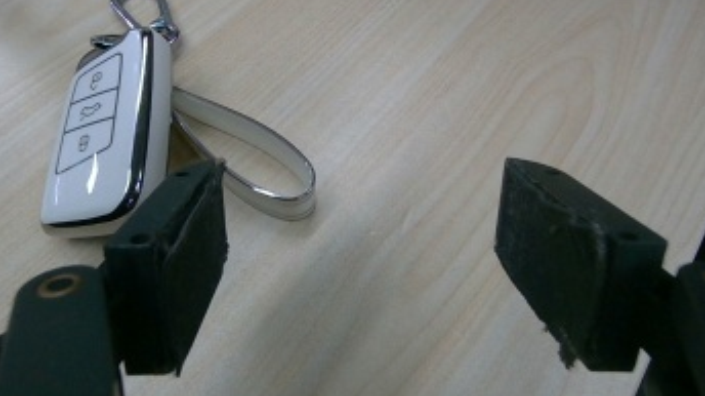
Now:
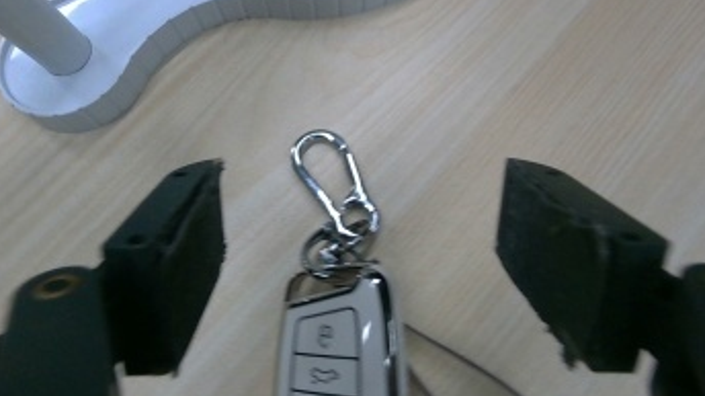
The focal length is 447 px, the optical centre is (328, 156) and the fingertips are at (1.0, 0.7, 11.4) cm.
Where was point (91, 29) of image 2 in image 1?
out of view
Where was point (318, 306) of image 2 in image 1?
[95, 61]
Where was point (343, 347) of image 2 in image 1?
[107, 84]
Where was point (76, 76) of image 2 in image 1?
out of view
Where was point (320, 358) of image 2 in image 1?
[90, 97]
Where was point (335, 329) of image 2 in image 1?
[103, 73]
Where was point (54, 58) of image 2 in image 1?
out of view
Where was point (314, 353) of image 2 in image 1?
[85, 97]
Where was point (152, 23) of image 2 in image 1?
out of view
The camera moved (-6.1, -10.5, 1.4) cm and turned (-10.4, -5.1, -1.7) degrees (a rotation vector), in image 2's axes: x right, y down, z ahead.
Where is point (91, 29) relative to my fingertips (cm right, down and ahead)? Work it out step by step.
Same point in image 1: out of view, so can't triangulate
Depth by eye ≈ 18.3 cm
Right of the camera = (x − centre x) × depth ÷ focal length = (91 − 328) × 18.3 ÷ 447 = -9.7 cm
Down from the camera = (y − centre y) × depth ÷ focal length = (29 − 156) × 18.3 ÷ 447 = -5.2 cm
From the fingertips = (right, down, depth) − fingertips = (-9.7, -5.2, 18.3) − (1.0, 0.7, 11.4) = (-10.7, -5.9, 6.9) cm
Is that point where the fingertips would close? no
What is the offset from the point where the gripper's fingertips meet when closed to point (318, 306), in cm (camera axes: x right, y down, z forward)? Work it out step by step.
Same point in image 1: (95, 61)
Lens distortion: small
With the camera's turn undone = (95, 61) rotated by (10.4, 5.1, 1.7) degrees = (136, -29)
Disparity in y = -29 − 306 = -335 px
Pixels from centre = -29 − 156 = -185 px
Depth = (focal length × move down − pixels from centre × move ahead) ÷ disparity = (447 × (-10.5) − (-185) × 1.4) ÷ (-335) = (-4693.5 − (-259)) ÷ (-335) = -4434.5 ÷ (-335) = 13.2 cm
Right of the camera = (x − centre x) × depth ÷ focal length = (318 − 328) × 13.2 ÷ 447 = -0.3 cm
Down from the camera = (y − centre y) × depth ÷ focal length = (306 − 156) × 13.2 ÷ 447 = 4.4 cm
From the fingertips = (right, down, depth) − fingertips = (-0.3, 4.4, 13.2) − (1.0, 0.7, 11.4) = (-1.3, 3.7, 1.8) cm
Is that point where the fingertips would close? no
